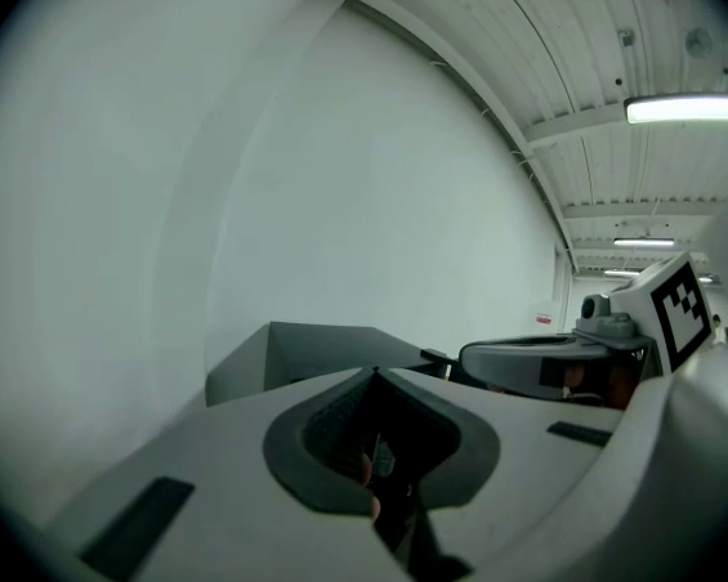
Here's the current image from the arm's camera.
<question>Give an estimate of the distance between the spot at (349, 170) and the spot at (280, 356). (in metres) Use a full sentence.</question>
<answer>The spot at (349, 170) and the spot at (280, 356) are 0.627m apart.</answer>
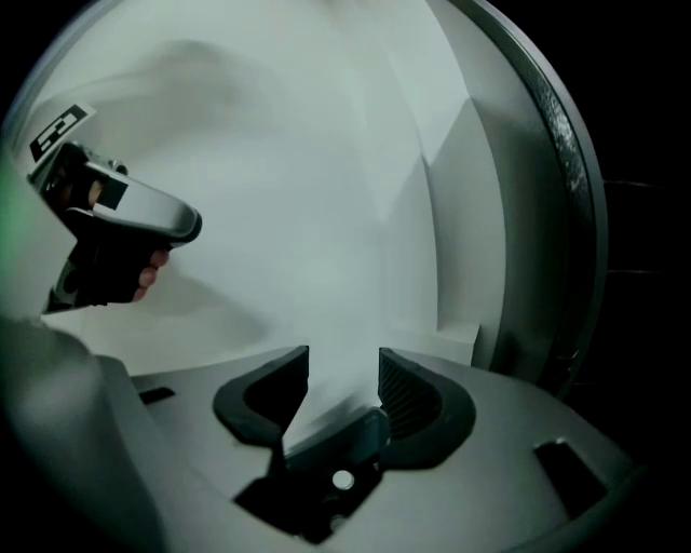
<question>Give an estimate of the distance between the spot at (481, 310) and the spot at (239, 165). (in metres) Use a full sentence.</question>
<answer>The spot at (481, 310) and the spot at (239, 165) are 0.647m apart.</answer>
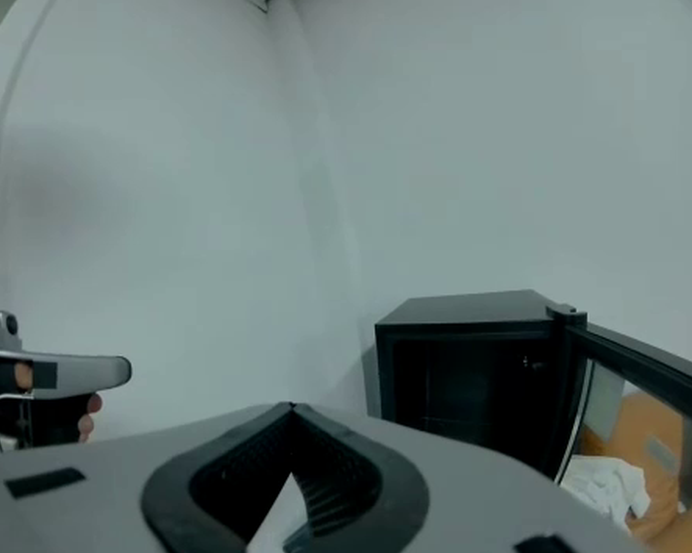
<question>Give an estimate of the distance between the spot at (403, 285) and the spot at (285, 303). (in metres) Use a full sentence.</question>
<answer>The spot at (403, 285) and the spot at (285, 303) are 0.404m apart.</answer>
